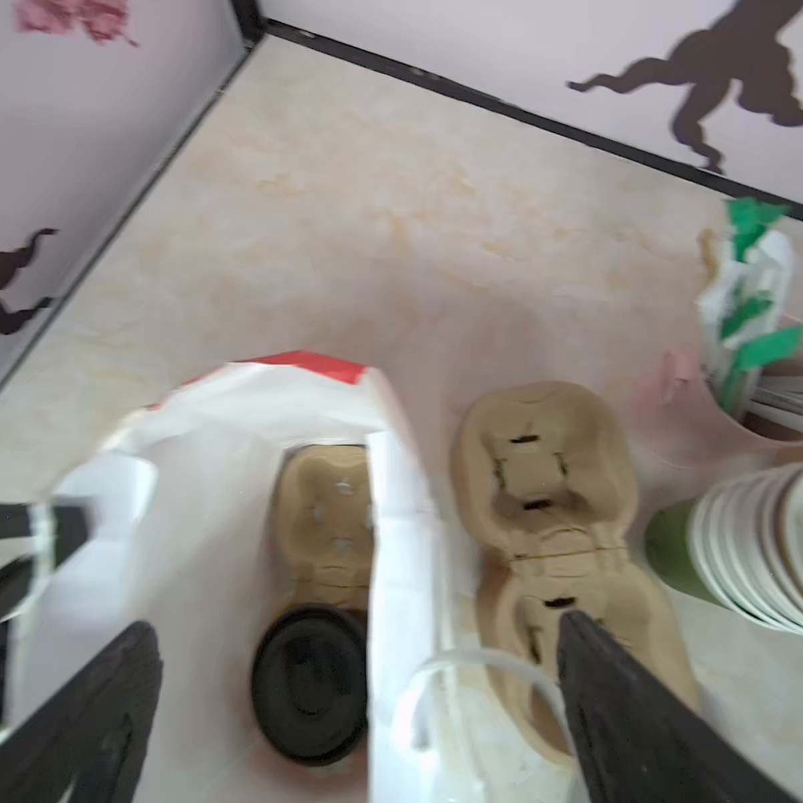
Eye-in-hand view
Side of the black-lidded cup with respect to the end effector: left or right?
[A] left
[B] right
A

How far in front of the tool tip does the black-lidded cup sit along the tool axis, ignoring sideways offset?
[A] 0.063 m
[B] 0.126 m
B

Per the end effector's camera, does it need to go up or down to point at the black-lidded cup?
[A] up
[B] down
B

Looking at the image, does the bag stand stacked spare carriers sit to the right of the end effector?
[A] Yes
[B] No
A

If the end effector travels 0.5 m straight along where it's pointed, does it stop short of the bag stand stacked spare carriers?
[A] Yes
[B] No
B

